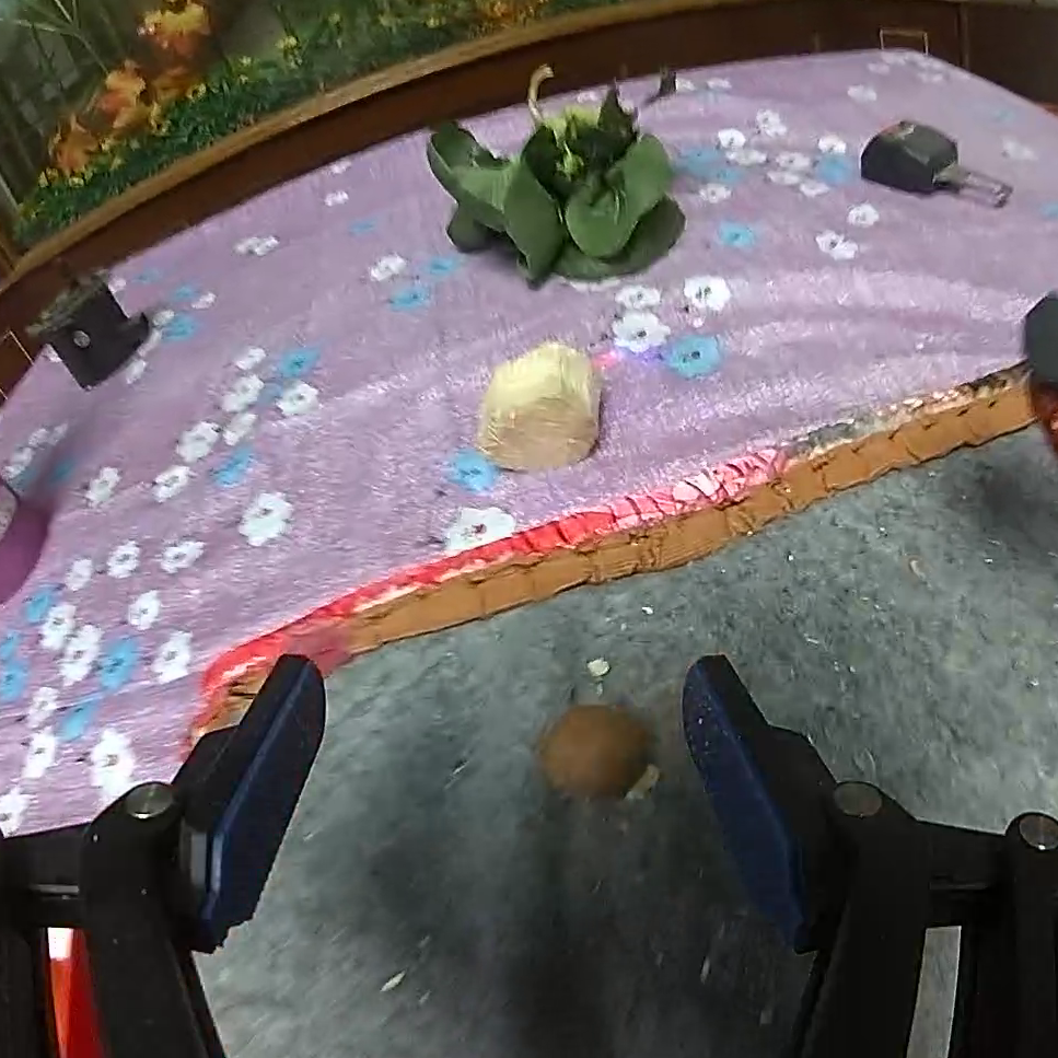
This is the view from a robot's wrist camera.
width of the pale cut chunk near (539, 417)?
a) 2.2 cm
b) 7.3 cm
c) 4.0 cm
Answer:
c
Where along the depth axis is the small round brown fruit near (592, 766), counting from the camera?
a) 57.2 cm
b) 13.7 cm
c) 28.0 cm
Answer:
b
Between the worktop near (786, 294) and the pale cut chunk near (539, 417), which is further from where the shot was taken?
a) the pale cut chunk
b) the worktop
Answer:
b
